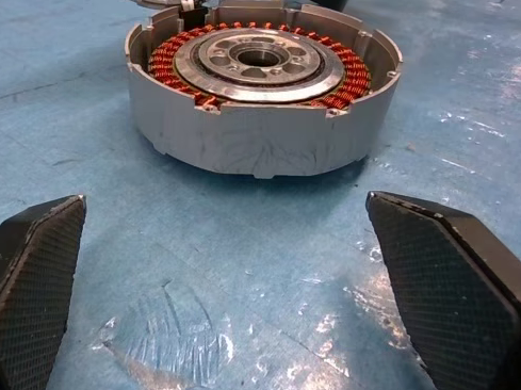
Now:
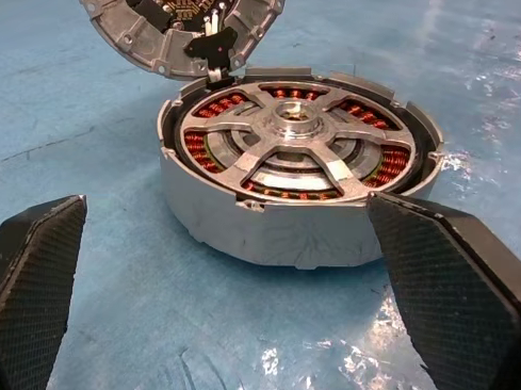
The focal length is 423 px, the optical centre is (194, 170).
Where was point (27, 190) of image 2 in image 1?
[11, 129]
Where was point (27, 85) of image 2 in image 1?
[17, 33]
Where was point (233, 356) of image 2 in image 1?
[218, 288]
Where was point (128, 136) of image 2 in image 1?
[119, 82]
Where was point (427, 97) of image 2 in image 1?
[431, 54]
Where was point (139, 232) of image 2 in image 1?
[125, 171]
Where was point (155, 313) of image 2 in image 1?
[138, 246]
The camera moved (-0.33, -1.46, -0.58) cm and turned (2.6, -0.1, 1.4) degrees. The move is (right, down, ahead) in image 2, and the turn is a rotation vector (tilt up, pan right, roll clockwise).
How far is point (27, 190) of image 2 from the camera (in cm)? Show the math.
In image 1: (11, 129)
Lens distortion: small
Without the rotation = (11, 129) rotated by (-2.6, 0.1, -1.4) degrees = (12, 153)
Disparity in y = 153 - 190 = -37 px
Pixels from centre = 153 - 170 = -17 px
Depth = (focal length × move down - pixels from centre × move ahead) / disparity = (423 × (-1.46) - (-17) × (-0.58)) / (-37) = (-617.58 - 9.86) / (-37) = -627.44 / (-37) = 17.0 cm
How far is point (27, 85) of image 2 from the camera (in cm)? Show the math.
In image 1: (17, 33)
Lens distortion: small
Without the rotation = (17, 33) rotated by (-2.6, 0.1, -1.4) degrees = (17, 58)
Disparity in y = 58 - 85 = -27 px
Pixels from centre = 58 - 170 = -112 px
Depth = (focal length × move down - pixels from centre × move ahead) / disparity = (423 × (-1.46) - (-112) × (-0.58)) / (-27) = (-617.58 - 64.96) / (-27) = -682.54 / (-27) = 25.3 cm
